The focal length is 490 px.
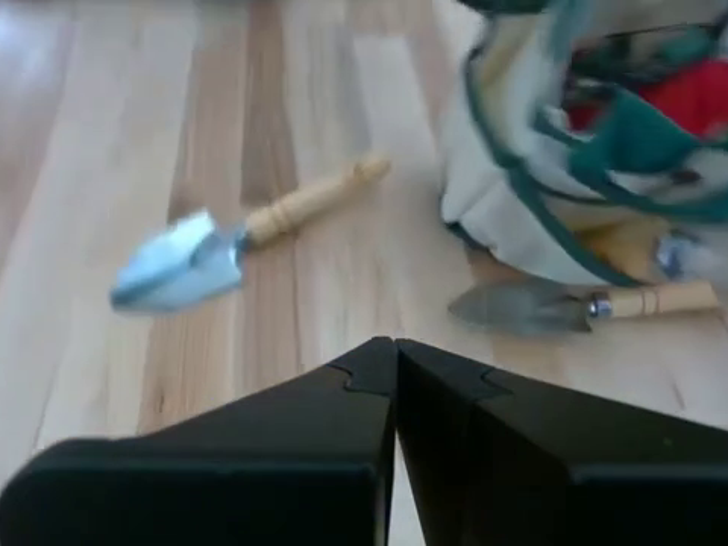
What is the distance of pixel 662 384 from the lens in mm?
249

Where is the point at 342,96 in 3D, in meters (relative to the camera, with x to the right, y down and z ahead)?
(-0.017, -0.131, 0.364)

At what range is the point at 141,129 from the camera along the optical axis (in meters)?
0.334

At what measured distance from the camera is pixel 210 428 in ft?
0.151

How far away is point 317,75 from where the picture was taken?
0.378 m

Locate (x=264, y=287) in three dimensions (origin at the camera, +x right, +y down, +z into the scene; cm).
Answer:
(-5.5, 0.8, 26.8)

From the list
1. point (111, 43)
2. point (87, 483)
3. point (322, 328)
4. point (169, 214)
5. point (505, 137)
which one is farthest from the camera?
point (111, 43)

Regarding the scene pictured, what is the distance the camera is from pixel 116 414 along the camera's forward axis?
224 mm

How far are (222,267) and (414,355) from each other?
201 millimetres

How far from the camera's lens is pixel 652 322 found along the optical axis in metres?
0.269

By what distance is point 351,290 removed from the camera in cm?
27.0

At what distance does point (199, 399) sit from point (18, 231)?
0.158 metres

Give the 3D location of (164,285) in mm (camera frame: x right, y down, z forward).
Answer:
(-108, 7, 262)

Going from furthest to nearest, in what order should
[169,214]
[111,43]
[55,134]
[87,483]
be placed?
[111,43] → [55,134] → [169,214] → [87,483]

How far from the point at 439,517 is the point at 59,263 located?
27.0 cm

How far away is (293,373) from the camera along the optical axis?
0.792 feet

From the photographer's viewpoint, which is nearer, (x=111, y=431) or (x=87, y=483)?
(x=87, y=483)

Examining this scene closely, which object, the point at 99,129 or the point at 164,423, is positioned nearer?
the point at 164,423

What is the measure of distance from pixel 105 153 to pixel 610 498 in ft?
1.161

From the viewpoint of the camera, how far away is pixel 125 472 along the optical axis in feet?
0.111

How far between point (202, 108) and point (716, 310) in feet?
1.142

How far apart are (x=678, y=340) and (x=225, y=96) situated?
0.329 meters

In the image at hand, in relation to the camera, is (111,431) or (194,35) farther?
(194,35)
